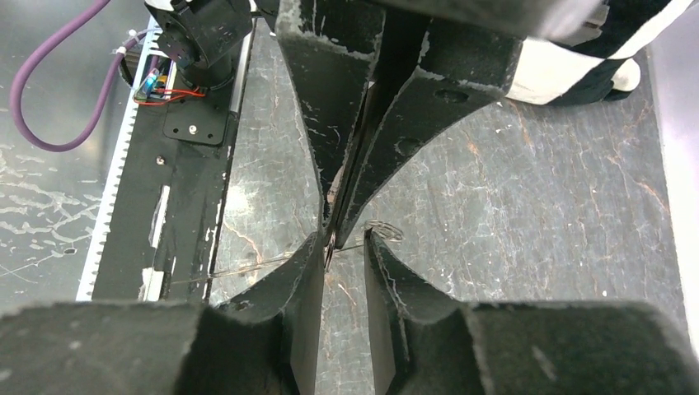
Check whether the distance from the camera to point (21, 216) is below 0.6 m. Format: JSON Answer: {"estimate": true}
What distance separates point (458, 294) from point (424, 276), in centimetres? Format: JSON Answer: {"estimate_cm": 5.3}
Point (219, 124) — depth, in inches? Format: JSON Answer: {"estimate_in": 17.3}
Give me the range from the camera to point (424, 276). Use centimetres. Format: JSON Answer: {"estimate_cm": 46.5}
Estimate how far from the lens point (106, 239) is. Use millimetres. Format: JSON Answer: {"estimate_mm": 389}
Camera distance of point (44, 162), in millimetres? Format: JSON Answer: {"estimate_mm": 392}
